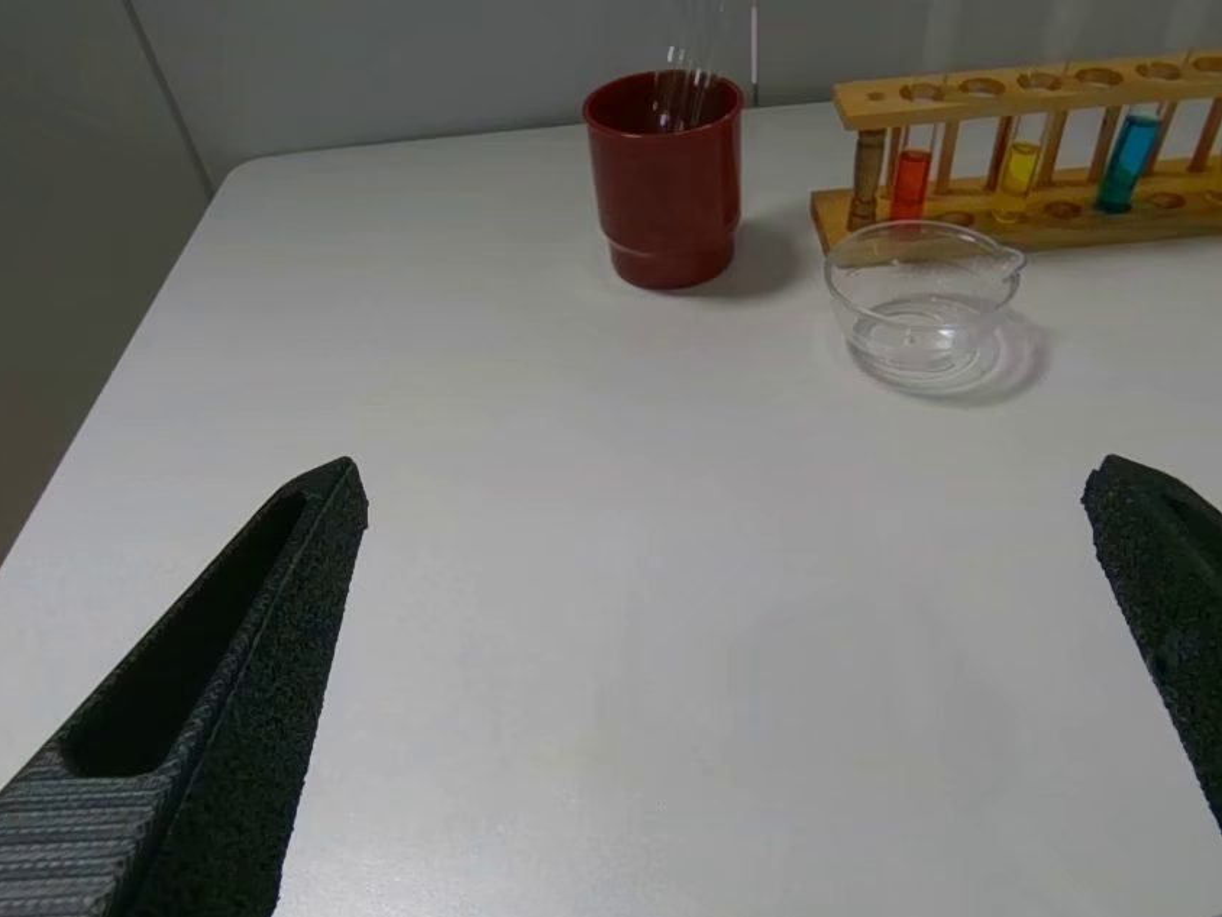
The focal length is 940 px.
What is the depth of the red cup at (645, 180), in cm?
48.0
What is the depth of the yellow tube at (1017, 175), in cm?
47.0
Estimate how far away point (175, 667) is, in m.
0.09
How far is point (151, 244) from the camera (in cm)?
73.4
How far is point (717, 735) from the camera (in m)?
0.32
